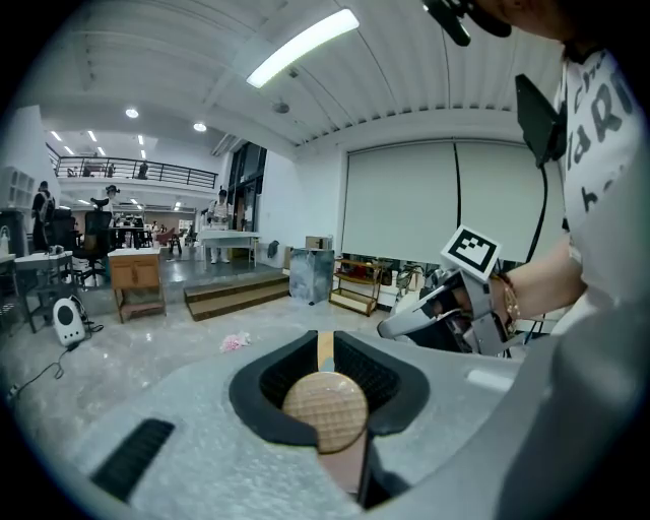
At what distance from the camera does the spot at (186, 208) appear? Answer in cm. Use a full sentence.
The range from the camera to the spot at (186, 208) is 564.5cm.
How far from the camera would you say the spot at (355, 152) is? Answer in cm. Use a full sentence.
The spot at (355, 152) has a depth from the camera of 247.7cm.
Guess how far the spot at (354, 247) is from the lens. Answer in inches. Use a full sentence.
The spot at (354, 247) has a depth from the camera of 102.5in.
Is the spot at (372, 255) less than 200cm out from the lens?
No.
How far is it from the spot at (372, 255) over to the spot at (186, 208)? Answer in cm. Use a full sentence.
The segment joining the spot at (372, 255) and the spot at (186, 208) has a length of 828.3cm.
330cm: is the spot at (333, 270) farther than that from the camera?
No.
